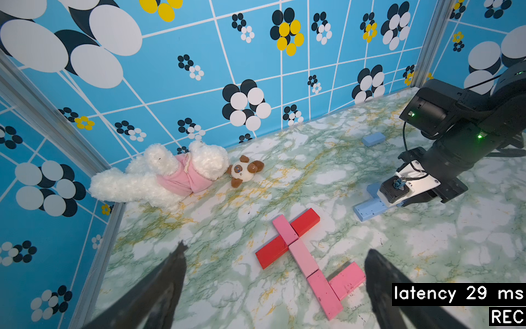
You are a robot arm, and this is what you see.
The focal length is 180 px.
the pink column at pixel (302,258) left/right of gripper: Right
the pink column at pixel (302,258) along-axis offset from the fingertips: 0.167 m
